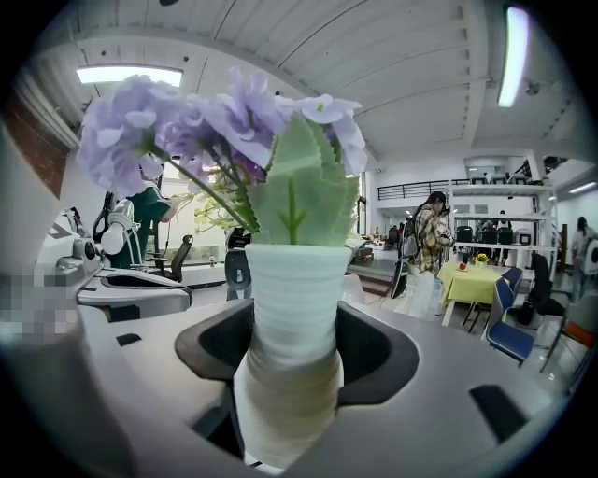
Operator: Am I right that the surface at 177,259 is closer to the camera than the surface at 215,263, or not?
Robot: yes
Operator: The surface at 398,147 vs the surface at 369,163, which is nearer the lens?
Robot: the surface at 398,147
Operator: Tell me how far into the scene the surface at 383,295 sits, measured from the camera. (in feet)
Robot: 7.4 feet
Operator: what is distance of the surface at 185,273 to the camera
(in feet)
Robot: 6.7 feet
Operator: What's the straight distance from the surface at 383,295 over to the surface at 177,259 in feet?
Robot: 11.8 feet
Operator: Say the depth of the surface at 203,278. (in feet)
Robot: 7.4 feet
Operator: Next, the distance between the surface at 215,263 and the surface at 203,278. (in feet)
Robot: 1.4 feet
